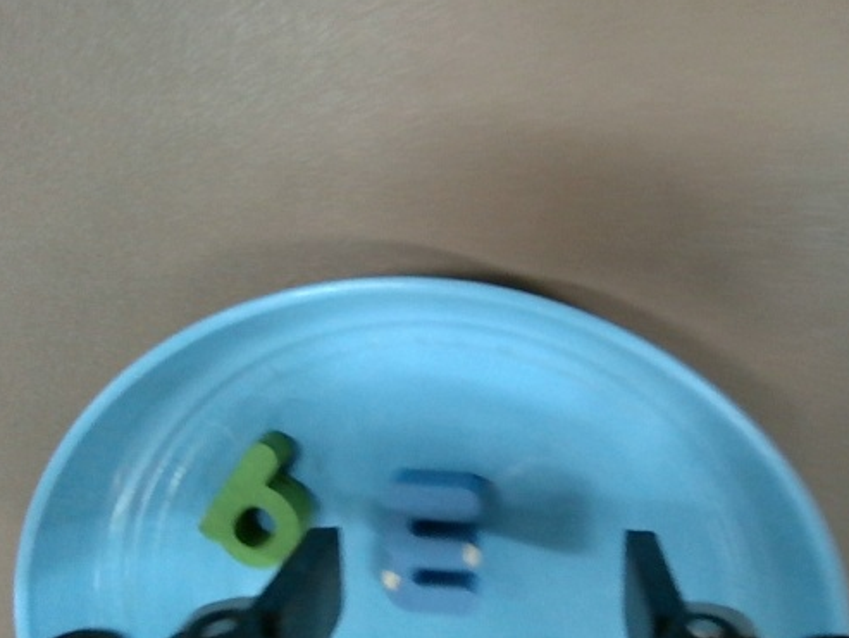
> Left or right: which way does the blue letter at pixel (434, 540) travel to reach the green letter at pixel (255, 504) in this shot?
left
> Across the image, toward the blue plate at pixel (534, 375), which way does the green letter at pixel (255, 504) need to go? Left or right?
right
> is the blue plate at pixel (534, 375) down or up from the green letter at pixel (255, 504) in the frame
up
> In the image, is the blue plate at pixel (534, 375) down or up with respect to the blue letter at pixel (434, 540)?
up
